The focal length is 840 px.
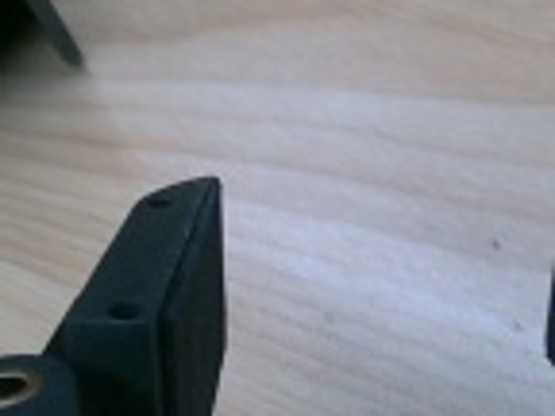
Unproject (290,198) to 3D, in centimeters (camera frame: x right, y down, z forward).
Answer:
(0.3, -0.2, 16.9)

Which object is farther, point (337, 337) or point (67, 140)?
point (67, 140)

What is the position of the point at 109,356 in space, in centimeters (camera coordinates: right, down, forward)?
(-1.5, 1.3, 7.6)

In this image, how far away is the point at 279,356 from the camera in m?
0.150

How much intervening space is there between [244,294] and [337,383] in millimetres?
26

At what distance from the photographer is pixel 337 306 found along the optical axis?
0.502ft

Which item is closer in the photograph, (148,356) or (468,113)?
(148,356)

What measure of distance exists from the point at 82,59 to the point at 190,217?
0.119 m

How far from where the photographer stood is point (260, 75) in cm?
18.8

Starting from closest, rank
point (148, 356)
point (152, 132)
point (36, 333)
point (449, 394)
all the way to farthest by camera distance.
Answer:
point (148, 356)
point (449, 394)
point (36, 333)
point (152, 132)

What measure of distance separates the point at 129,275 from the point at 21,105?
0.423 ft

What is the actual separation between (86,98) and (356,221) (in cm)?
7.5

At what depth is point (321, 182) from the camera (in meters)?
0.169

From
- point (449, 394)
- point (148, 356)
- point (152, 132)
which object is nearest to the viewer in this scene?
point (148, 356)

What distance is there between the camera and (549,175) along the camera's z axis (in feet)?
0.516

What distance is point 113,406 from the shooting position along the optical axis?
0.077 meters

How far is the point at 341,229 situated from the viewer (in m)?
0.162

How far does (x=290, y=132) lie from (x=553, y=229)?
58 millimetres

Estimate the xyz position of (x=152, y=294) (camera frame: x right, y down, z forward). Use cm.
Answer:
(-1.2, 0.8, 8.0)

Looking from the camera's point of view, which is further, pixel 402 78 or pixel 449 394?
pixel 402 78

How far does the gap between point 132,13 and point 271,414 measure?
11.2 cm

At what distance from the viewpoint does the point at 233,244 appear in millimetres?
166

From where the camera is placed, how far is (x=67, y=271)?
0.561 feet
